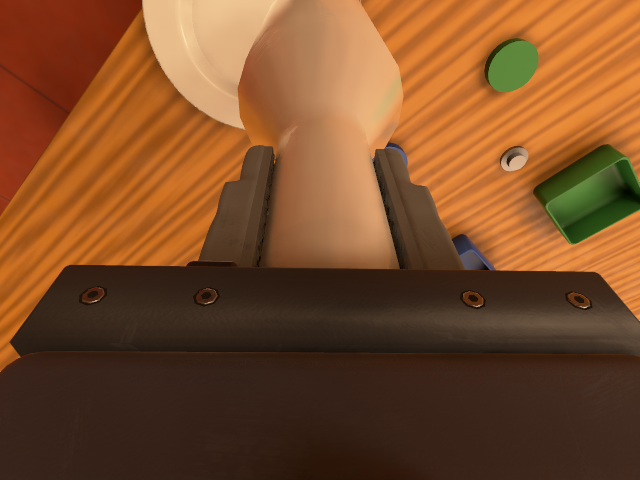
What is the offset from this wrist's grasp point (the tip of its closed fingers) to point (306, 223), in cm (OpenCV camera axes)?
(-0.5, 2.6, -6.3)

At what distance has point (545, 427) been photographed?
5.4 centimetres

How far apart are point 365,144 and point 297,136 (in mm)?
27

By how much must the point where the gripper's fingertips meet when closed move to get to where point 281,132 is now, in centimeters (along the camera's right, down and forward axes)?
(-1.8, -1.6, 0.2)

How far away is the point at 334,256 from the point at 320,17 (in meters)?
0.14

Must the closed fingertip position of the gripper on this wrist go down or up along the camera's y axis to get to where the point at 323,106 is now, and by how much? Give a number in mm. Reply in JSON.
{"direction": "up", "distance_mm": 25}

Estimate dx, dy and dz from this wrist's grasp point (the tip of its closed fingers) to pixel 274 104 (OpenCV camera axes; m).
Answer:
(-0.022, -0.031, 0.012)

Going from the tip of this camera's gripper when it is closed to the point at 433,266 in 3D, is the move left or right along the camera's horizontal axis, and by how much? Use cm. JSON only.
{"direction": "right", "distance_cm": 2.8}

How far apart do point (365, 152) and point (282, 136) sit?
3.6 cm

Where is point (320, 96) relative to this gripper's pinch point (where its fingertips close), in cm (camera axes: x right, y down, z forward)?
(-0.1, -3.1, 0.1)

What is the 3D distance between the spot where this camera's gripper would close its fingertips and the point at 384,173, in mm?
32

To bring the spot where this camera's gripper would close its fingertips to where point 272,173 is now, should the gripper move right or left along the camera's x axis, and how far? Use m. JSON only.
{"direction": "left", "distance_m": 0.020}

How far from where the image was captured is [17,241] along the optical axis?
1.904 ft

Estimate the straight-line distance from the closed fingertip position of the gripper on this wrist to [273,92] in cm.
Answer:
4.6

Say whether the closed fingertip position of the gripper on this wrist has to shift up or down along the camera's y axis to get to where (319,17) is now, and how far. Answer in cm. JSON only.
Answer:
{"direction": "up", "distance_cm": 7.5}

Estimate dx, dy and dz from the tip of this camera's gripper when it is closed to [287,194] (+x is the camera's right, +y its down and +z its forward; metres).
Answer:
(-0.011, 0.016, -0.047)

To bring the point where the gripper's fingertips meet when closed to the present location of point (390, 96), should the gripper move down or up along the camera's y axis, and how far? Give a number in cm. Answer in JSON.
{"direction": "up", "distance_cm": 4.2}

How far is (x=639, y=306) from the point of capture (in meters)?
0.76

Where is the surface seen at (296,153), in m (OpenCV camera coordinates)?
(-0.008, -0.030, 0.132)

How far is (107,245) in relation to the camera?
594mm
